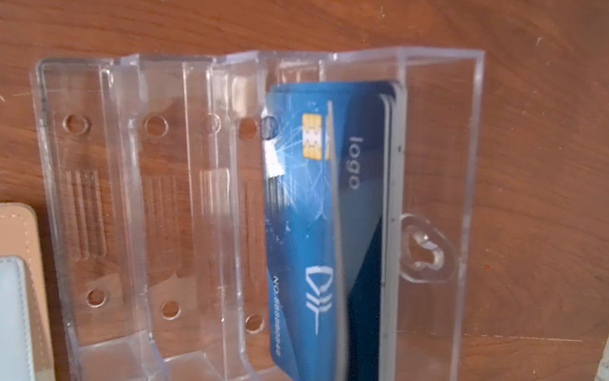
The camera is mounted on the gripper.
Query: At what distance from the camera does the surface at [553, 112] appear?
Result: ~0.249 m
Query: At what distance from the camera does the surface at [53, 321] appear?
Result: ~0.163 m
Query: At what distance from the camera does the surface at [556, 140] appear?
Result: ~0.255 m
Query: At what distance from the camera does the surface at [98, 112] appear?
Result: ~0.157 m
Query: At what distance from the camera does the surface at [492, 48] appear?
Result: ~0.221 m
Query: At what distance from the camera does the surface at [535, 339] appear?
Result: ~0.286 m
